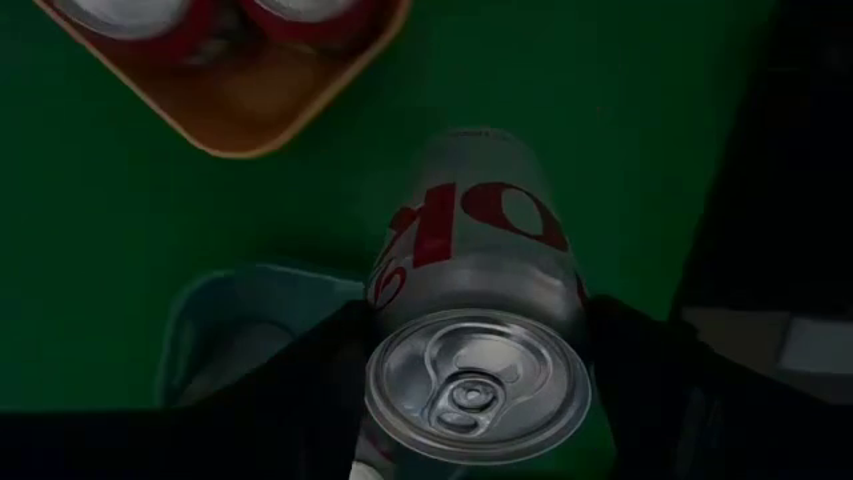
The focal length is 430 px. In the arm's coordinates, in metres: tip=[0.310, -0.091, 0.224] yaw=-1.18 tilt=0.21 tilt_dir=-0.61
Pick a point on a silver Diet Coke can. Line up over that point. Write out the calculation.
Silver Diet Coke can: at (473, 322)
Where the gripper would land: (469, 319)
Gap right in the picture ~ -0.003 m
Gap up in the picture ~ 0.007 m
Picture right, in the arm's axes = (cos(yaw), sin(yaw)) = (cos(-1.18), sin(-1.18)) = (0.381, -0.925)
Picture up, in the arm's axes = (-sin(yaw), cos(yaw)) = (0.925, 0.381)
Move = gap right * picture right + gap up * picture up = -0.003 * (0.381, -0.925) + 0.007 * (0.925, 0.381) = (0.005, 0.005) m
Target = tip + move = (0.310, -0.091) + (0.005, 0.005) = (0.315, -0.086) m
Length of the move = sqrt(0.005**2 + 0.005**2) = 0.007 m
Lined up before the move (within 0.02 m)? 0.007 < 0.02, so yes
